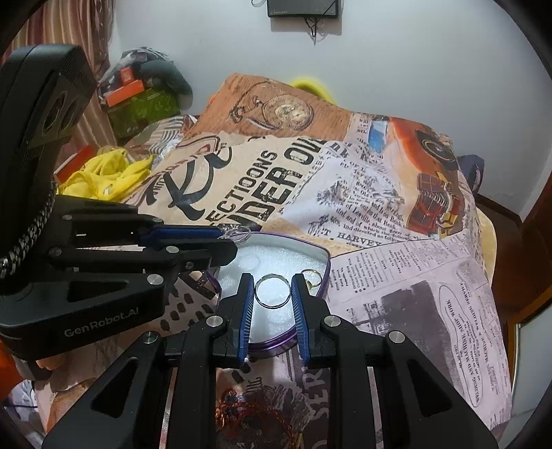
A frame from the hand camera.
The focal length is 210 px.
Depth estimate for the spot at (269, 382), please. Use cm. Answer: 12.0
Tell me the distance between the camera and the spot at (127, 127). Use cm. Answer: 121.5
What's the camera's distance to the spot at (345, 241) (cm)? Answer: 20.7
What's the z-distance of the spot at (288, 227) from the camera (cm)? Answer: 21.8
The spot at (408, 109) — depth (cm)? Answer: 91.9
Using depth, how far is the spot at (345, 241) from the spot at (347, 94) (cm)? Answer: 121.8
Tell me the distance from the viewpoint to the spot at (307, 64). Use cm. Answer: 97.5
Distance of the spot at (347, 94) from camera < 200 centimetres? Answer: Yes
